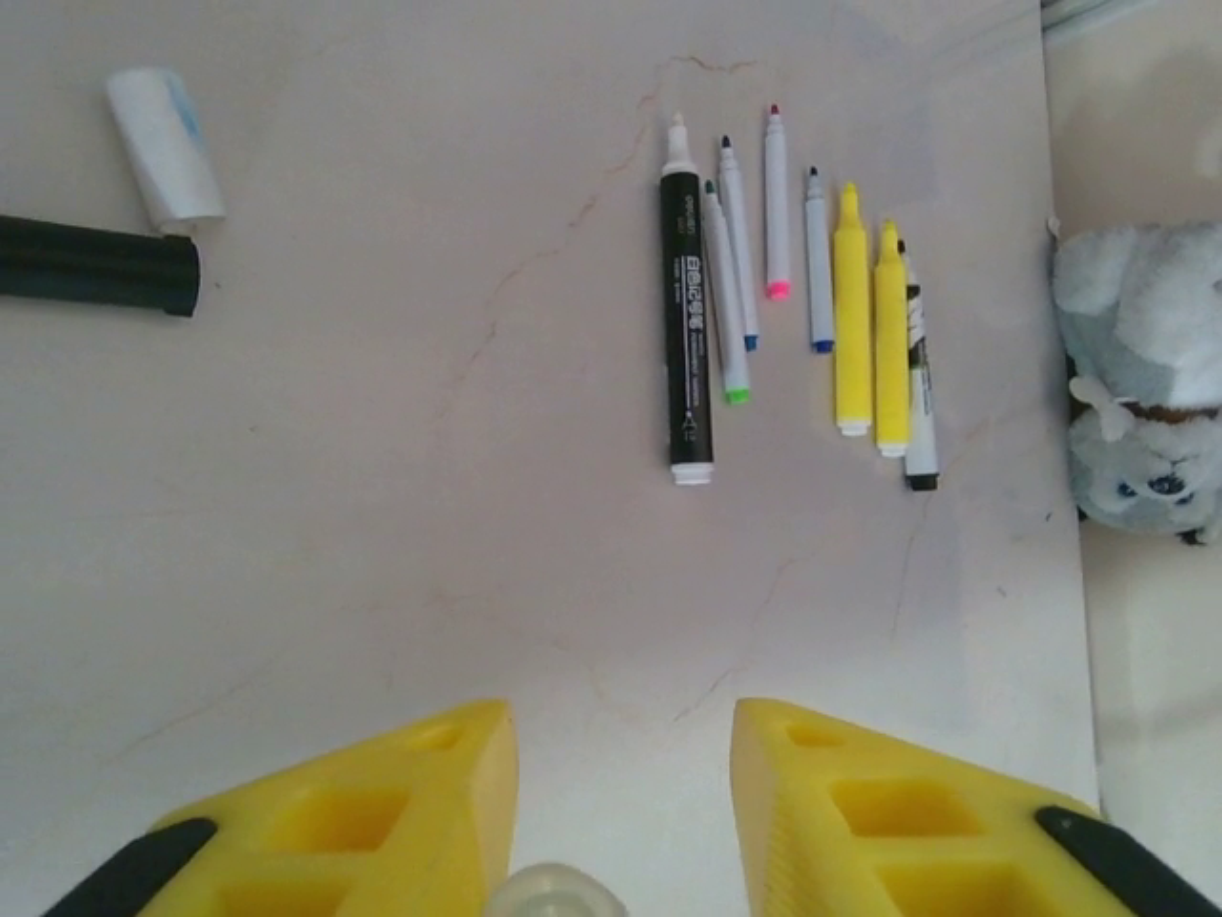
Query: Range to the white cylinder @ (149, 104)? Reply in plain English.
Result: About 6.1 in from the camera.
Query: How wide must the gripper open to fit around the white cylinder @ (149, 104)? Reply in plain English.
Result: Around 0.6 in, I'd say.
